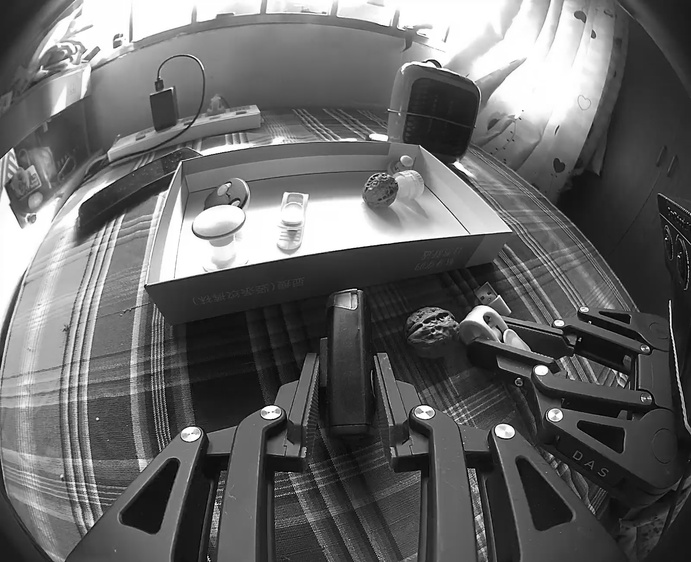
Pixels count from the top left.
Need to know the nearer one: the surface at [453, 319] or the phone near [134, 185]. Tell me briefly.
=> The surface at [453, 319] is closest.
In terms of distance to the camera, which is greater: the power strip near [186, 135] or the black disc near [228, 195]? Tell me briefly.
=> That's the power strip.
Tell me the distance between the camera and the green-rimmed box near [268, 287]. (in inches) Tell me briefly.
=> Roughly 5.1 inches.
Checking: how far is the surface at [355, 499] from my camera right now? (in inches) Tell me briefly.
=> The camera is 3.6 inches from the surface at [355, 499].
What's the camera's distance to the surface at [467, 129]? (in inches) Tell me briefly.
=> The depth is 10.7 inches.
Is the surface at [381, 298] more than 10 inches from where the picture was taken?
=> No
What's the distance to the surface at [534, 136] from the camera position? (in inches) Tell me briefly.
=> Maybe 20.1 inches.
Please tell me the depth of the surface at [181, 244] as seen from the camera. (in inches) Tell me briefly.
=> Looks like 6.4 inches.
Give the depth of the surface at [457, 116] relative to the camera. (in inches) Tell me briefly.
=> It's 10.2 inches away.
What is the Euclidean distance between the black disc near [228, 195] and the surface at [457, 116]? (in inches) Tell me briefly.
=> That's roughly 11.1 inches.
